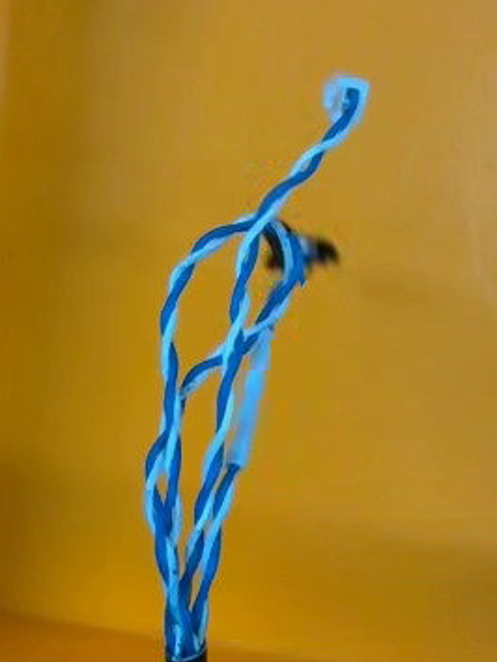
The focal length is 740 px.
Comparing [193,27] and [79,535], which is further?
[79,535]

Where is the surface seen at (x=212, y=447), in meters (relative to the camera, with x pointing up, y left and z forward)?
(-0.034, 0.011, 0.210)

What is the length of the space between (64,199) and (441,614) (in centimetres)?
16.6

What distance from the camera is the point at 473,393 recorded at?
21.3 cm

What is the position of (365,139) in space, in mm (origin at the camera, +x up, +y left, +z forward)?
(49, -30, 199)

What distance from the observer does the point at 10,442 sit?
20.7 centimetres

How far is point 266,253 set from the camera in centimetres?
20.2

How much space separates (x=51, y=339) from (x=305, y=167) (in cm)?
8.3

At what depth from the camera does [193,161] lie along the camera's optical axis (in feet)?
0.65

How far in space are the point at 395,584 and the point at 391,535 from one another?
0.02 meters

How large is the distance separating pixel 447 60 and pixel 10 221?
12.0 centimetres

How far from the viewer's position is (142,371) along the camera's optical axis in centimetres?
20.6

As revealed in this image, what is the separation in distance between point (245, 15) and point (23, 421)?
12.3 cm

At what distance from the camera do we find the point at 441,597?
224mm

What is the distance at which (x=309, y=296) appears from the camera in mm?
205

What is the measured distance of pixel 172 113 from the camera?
0.640ft

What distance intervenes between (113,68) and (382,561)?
158mm

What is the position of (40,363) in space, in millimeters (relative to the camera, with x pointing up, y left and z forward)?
(-9, 58, 204)

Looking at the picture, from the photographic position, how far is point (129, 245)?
20.0 cm

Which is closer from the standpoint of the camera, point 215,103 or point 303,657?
point 215,103

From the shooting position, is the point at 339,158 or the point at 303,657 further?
the point at 303,657
